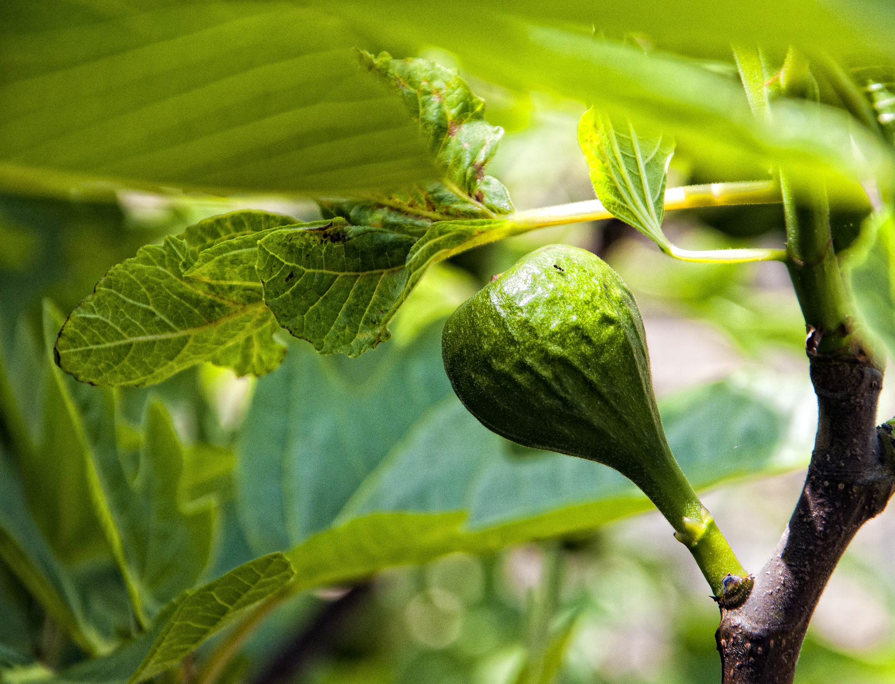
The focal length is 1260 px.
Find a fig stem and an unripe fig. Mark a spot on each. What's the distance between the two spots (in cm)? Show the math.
Fig stem: at (672, 202), depth: about 21.9 cm
Unripe fig: at (573, 379), depth: about 20.9 cm
Gap across the image: about 3.6 cm
Depth gap = 21.9 - 20.9 = 1.0 cm
Distance = sqrt(gap across the image^2 + depth gap^2) = sqrt(3.6^2 + 1.0^2) = 3.7 cm
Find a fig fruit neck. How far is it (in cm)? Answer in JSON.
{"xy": [693, 528], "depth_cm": 20.8}
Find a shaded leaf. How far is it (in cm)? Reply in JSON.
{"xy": [437, 464], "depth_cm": 38.0}
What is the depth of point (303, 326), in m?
0.201
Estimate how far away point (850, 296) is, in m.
0.210
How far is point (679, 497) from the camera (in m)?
0.215
